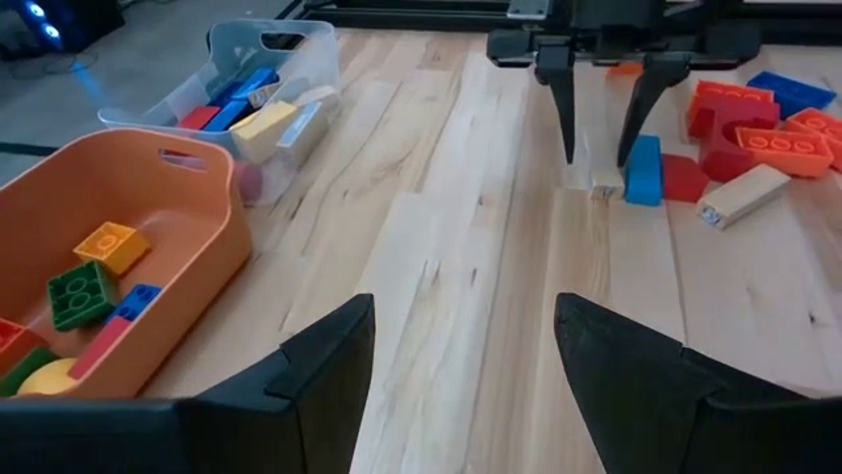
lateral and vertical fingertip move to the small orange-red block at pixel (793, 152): 28.8 cm right; 0.6 cm up.
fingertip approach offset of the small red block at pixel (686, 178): 23.9 cm.
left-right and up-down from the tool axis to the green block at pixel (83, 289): 24.5 cm left; 7.4 cm down.
